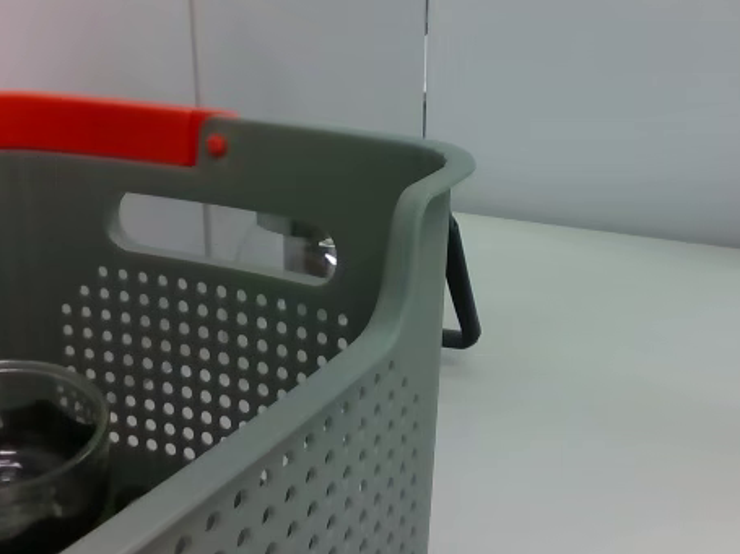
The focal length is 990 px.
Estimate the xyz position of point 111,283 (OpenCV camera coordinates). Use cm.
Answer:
(-11.4, 0.3, 44.4)

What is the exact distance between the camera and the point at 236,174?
40.2 centimetres

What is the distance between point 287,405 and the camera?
23.9cm

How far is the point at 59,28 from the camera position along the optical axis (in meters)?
0.501

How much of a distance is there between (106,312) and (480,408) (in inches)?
8.95

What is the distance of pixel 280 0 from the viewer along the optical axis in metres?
0.792

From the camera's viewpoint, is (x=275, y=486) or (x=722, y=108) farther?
(x=722, y=108)

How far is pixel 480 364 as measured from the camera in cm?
62.8

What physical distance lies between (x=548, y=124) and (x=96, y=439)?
2.096 feet

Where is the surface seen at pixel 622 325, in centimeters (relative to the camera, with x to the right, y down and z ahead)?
(17.7, 3.4, 69.0)

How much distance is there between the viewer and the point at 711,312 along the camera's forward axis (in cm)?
71.4

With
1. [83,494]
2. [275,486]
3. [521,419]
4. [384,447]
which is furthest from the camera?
[521,419]

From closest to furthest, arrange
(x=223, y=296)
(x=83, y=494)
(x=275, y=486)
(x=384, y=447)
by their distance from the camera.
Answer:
(x=275, y=486), (x=384, y=447), (x=83, y=494), (x=223, y=296)

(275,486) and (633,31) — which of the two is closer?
(275,486)

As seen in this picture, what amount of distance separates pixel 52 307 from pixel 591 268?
18.85 inches

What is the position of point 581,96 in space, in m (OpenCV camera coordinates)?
(0.192, -0.164, 0.892)

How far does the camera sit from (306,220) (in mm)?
390

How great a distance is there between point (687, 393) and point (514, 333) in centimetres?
12.9

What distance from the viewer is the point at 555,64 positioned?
35.15 inches

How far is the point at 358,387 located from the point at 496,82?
27.09 inches

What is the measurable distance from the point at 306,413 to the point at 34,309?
0.256 metres

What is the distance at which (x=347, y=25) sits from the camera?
86.6 centimetres

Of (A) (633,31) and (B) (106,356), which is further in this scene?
(A) (633,31)
